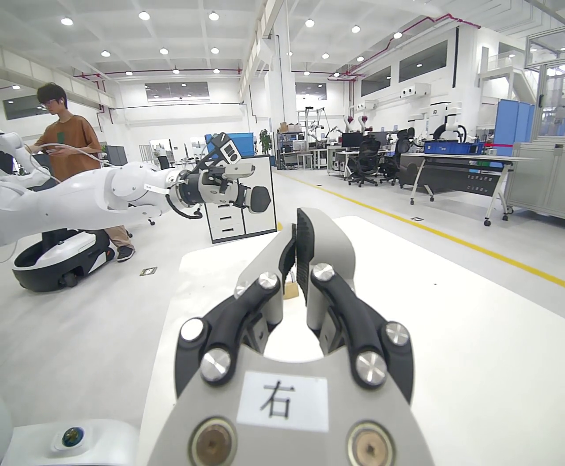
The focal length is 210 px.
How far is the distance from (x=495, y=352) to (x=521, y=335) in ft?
0.188

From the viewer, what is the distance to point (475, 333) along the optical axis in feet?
0.952

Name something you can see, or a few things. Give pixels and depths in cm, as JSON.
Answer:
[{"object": "padlock", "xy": [290, 288], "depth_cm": 40.1}]

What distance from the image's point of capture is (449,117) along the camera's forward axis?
10.515 ft

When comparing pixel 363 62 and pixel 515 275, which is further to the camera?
pixel 363 62

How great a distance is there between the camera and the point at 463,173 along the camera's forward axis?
104.47 inches

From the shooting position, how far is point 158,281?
1682 mm

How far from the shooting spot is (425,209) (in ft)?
9.308

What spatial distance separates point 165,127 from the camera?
19.667ft

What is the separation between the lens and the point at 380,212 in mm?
2876

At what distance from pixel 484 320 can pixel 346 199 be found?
3369 millimetres

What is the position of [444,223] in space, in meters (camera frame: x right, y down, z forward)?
(1.722, 0.022, 2.356)

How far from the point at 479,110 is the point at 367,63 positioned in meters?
3.158

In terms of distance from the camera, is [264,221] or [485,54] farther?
[485,54]

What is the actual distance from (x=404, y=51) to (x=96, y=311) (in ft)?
26.095

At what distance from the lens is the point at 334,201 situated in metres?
3.452

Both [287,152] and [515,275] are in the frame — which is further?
[287,152]

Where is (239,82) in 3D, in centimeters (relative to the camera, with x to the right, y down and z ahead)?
(-151.5, -413.6, 617.6)
